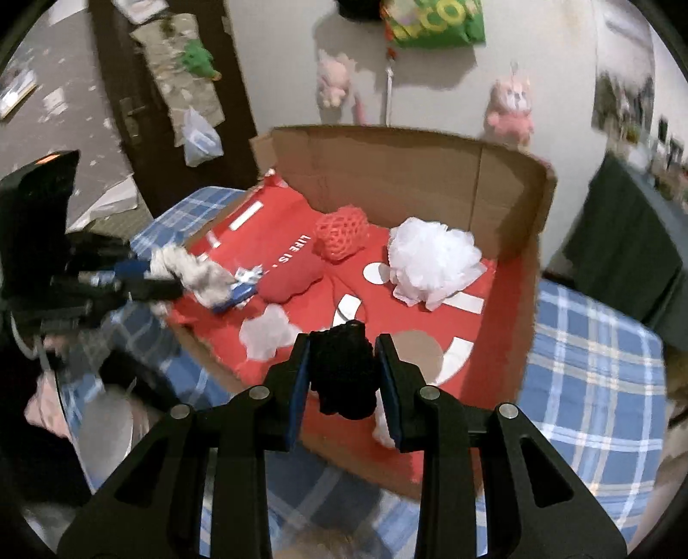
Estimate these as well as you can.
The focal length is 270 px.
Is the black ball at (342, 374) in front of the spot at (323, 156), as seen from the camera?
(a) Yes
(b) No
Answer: a
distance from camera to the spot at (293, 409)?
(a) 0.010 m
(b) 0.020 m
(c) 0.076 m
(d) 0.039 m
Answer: c
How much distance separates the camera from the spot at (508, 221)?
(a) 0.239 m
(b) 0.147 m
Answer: a
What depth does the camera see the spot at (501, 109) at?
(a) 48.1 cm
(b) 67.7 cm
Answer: b
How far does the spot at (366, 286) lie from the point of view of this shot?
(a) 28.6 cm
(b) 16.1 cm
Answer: a
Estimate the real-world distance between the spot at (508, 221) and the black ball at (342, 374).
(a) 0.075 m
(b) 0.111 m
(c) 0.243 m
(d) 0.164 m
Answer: c
